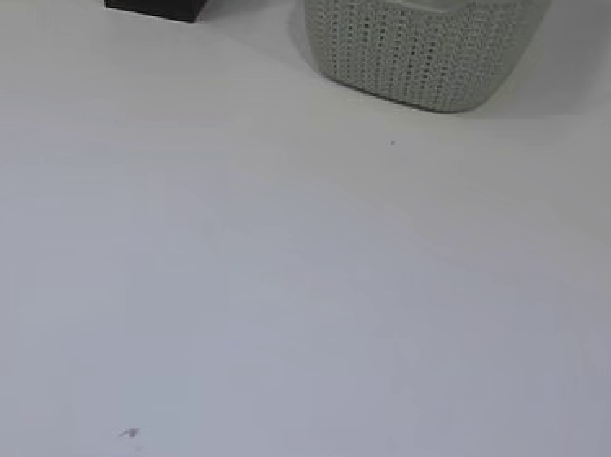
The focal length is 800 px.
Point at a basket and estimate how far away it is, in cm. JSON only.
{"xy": [427, 33], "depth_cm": 47.6}
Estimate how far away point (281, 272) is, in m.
0.439
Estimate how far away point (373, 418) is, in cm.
38.2
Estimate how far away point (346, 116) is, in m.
0.526
